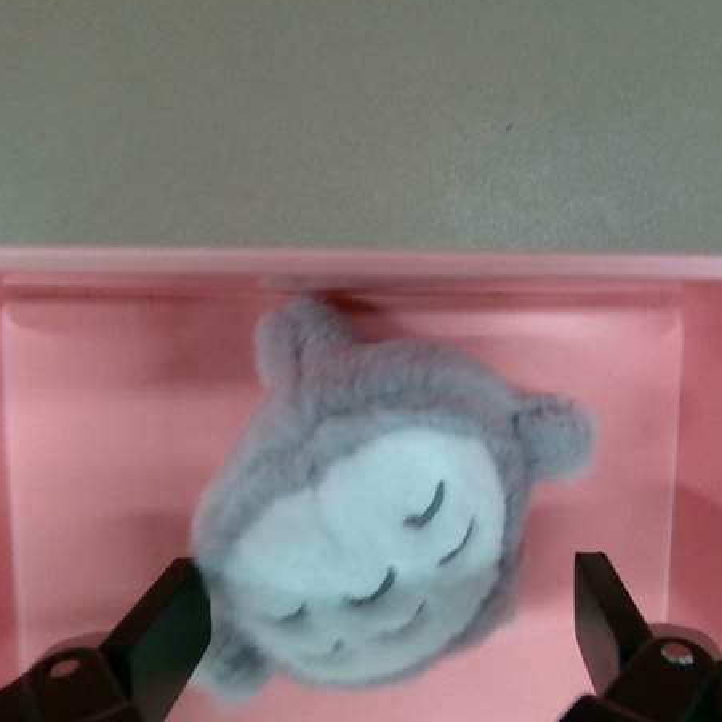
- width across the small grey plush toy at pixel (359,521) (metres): 0.075
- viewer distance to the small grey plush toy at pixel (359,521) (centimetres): 12.9
